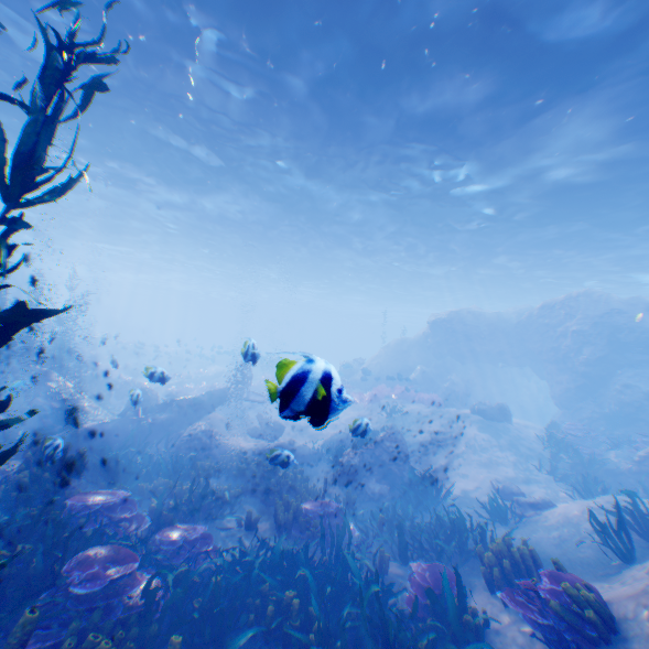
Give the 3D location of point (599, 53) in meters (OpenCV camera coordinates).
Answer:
(6.74, -6.64, 8.44)

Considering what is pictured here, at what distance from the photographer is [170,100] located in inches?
471

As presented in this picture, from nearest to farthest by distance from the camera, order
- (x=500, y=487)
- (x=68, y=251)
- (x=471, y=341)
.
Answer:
(x=500, y=487) < (x=471, y=341) < (x=68, y=251)

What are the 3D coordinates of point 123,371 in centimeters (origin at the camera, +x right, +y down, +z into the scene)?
(-1995, 467, 3519)

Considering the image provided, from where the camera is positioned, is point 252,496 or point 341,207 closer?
point 252,496

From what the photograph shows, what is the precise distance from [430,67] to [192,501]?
13.0 metres

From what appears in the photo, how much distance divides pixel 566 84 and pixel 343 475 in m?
13.7

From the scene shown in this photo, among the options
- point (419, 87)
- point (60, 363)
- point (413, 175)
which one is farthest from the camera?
point (60, 363)

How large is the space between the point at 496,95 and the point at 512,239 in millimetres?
13422

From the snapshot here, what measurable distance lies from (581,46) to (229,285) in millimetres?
51526

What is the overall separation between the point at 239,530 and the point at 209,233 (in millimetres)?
23130

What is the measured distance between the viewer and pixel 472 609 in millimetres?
6136

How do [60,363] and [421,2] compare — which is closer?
[421,2]

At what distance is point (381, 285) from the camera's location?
41.5m

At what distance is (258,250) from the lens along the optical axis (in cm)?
3127

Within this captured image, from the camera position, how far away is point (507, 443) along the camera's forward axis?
16.3 m

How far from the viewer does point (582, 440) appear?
16695mm

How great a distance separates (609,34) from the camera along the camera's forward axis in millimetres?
7943

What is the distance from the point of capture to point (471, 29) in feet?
26.8

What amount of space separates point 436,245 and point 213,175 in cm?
1521

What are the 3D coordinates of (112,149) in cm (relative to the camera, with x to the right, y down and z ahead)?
(-963, -799, 1579)

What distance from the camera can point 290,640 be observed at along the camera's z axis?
19.5 feet
